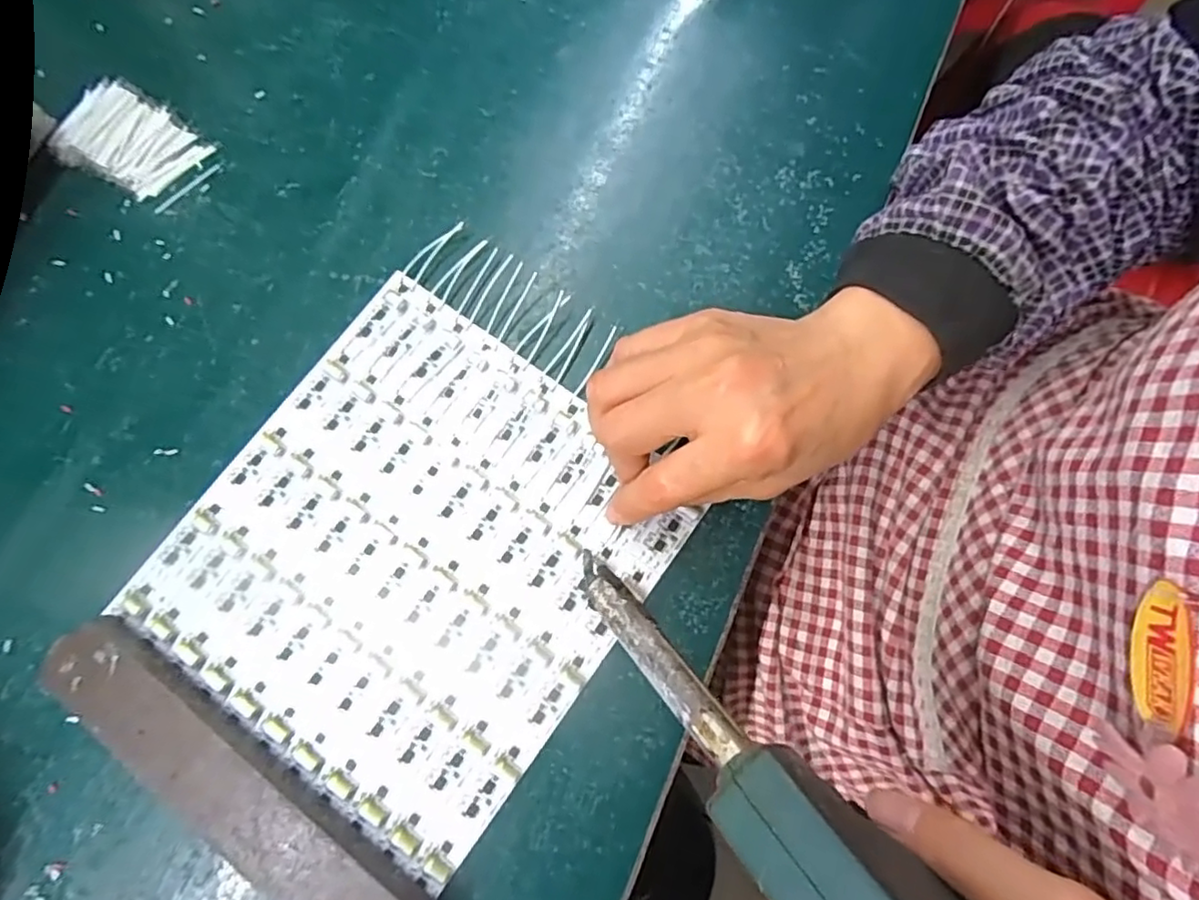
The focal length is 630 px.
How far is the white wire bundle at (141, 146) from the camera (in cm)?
34.1
